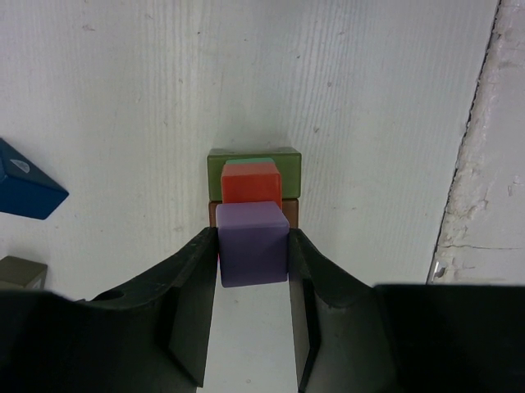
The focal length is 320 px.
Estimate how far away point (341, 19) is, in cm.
20.8
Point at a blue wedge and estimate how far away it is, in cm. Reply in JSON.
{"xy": [25, 190], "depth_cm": 20.3}
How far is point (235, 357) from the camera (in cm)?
28.1
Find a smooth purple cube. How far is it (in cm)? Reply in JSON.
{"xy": [253, 255], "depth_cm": 14.1}
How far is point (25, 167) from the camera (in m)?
0.208
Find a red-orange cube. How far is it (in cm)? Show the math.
Location: (252, 182)
Opposite edges: (221, 185), (280, 185)
Size in the image = 280 − 221 = 59 px
Physical size ≈ 2.9 cm
Depth = focal length × physical size ÷ size in the image = 320 × 2.9 ÷ 59 = 15.7 cm
